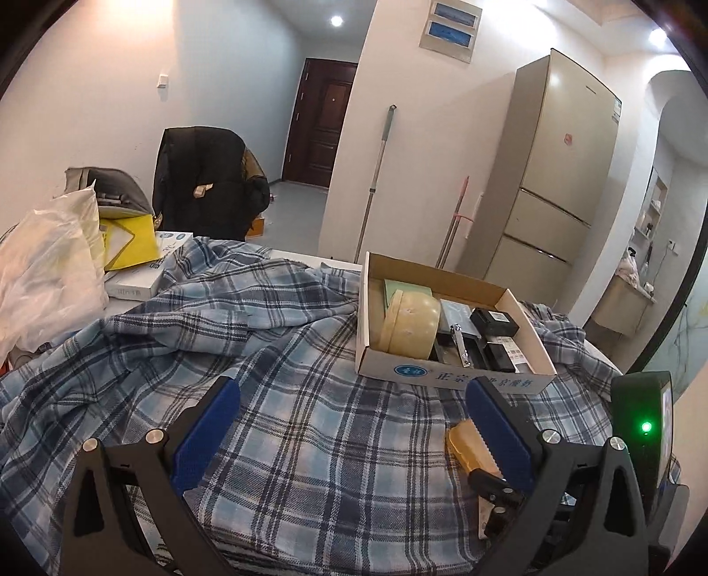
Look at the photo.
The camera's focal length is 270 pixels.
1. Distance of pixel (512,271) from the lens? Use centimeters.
124.0 centimeters.
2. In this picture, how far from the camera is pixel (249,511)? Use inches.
4.9 inches.
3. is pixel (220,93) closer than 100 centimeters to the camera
No.
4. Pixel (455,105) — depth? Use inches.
48.5 inches.
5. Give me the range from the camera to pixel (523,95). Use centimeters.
95.6 centimeters.
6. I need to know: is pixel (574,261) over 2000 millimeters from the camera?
No.
